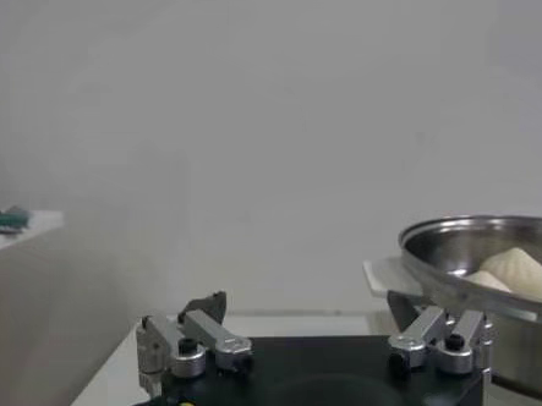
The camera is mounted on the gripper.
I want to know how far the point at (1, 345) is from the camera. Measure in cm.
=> 77.9
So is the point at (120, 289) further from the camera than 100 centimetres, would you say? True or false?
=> false
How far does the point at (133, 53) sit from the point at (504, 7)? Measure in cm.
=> 59.3
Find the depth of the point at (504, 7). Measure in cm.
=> 61.0
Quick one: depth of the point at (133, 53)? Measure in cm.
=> 65.8
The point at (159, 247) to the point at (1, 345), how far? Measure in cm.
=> 37.1
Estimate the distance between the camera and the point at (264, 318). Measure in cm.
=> 71.4
